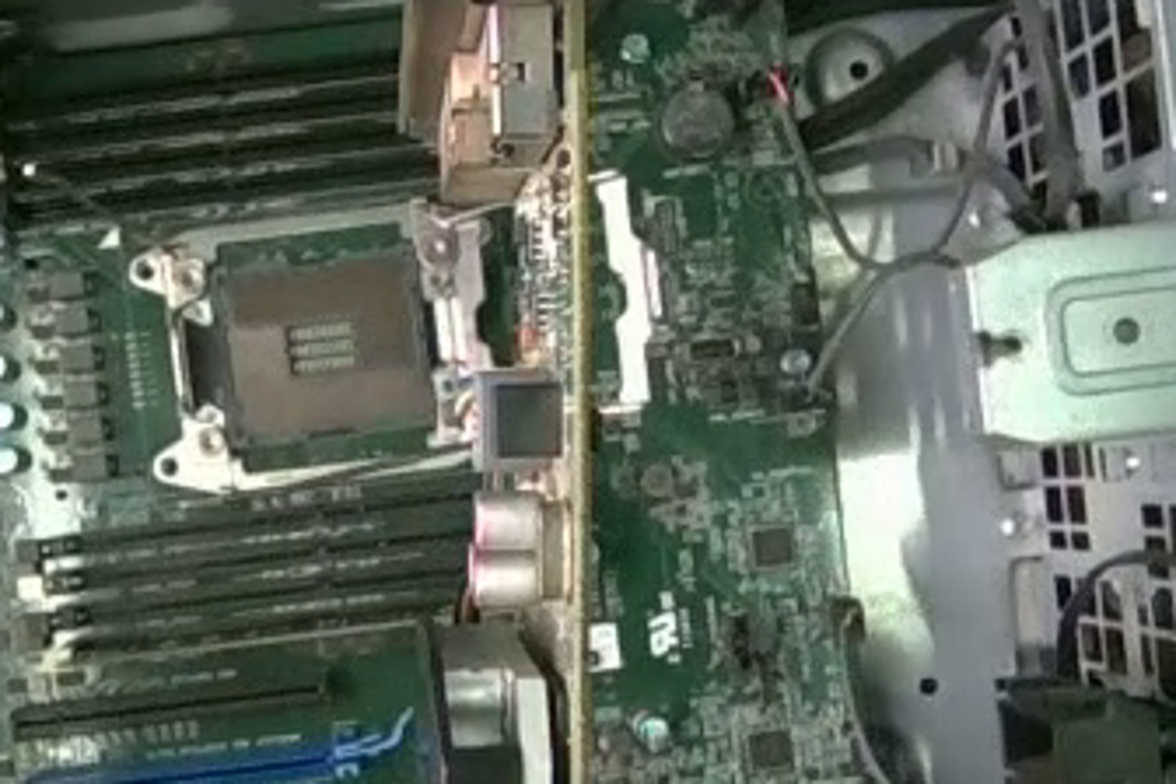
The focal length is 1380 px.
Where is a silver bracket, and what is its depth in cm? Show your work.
Location: (1118, 327)
Opposite edges: (1142, 224), (1162, 430)
Span in pixels = √((1162 - 1142)² + (430 - 224)²) = 207 px
Physical span ≈ 4.8 cm
Distance = focal length · physical span / span in pixels = 1380 · 4.8 / 207 = 32.0 cm
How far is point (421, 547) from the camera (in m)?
0.394
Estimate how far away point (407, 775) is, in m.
0.397
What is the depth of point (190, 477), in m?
0.392
